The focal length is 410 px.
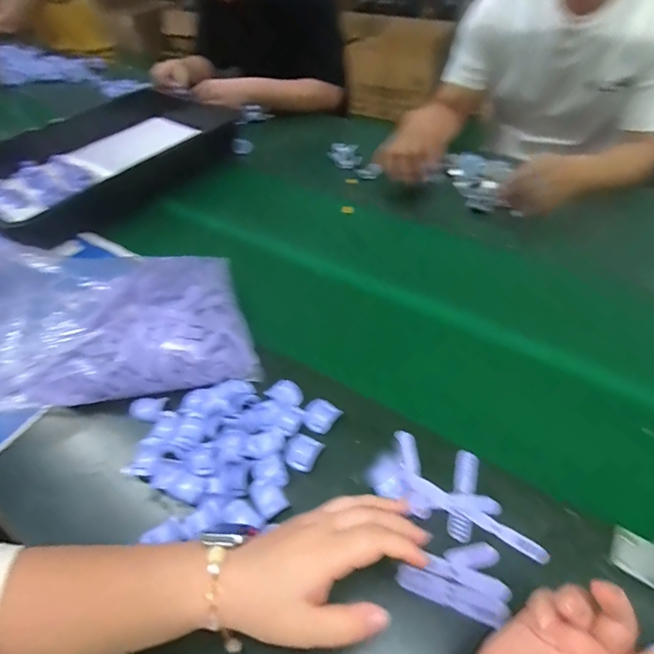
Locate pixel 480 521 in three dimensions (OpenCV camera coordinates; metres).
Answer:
(0.158, 0.200, 0.428)

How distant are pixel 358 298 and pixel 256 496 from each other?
39.3 centimetres

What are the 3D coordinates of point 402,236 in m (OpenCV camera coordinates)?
(0.132, -0.158, 0.713)

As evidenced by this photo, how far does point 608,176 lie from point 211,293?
2.579 feet

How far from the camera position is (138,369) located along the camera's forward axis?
51.9 centimetres

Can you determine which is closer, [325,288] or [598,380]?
[325,288]

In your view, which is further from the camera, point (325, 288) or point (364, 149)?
point (364, 149)

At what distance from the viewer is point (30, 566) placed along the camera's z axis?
0.33 meters

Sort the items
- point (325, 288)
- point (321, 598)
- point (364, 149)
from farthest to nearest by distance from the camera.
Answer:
point (364, 149), point (325, 288), point (321, 598)

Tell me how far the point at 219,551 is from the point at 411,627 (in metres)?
0.24

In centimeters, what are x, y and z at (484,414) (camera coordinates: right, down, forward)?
(31.3, 17.4, 81.9)

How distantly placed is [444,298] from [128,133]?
931mm

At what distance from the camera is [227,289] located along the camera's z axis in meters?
0.63

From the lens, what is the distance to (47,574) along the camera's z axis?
0.32m

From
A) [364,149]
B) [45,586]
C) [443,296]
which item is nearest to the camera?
[45,586]

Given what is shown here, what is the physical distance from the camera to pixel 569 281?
2.546 ft

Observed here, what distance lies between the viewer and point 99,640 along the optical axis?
30.9cm

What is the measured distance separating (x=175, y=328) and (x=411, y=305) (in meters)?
0.42

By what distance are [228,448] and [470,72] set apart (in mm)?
1061

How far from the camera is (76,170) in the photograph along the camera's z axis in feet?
3.15

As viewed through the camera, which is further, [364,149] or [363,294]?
[364,149]

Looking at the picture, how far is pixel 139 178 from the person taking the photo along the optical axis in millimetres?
866

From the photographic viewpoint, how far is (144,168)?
2.822 feet
